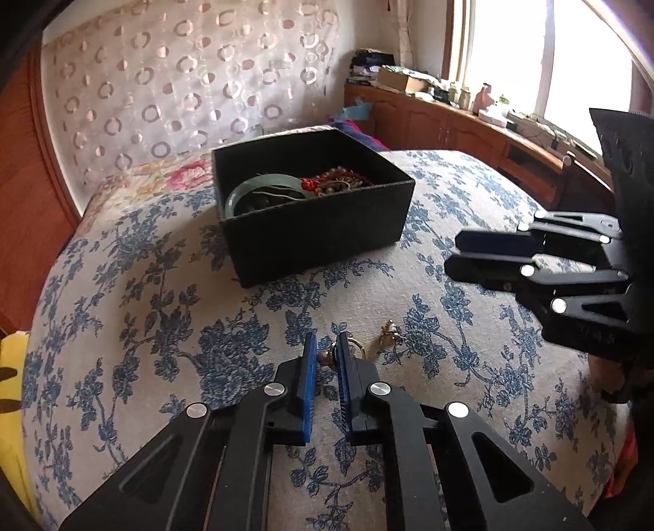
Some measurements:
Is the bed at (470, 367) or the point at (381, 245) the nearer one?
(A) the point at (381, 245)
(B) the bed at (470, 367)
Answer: (B) the bed at (470, 367)
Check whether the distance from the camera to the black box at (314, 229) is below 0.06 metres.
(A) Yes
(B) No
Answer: (B) No
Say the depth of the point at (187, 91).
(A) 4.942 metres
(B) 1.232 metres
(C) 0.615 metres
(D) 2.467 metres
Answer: (B) 1.232 metres
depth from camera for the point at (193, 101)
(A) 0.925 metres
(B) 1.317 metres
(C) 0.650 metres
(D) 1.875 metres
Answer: (B) 1.317 metres
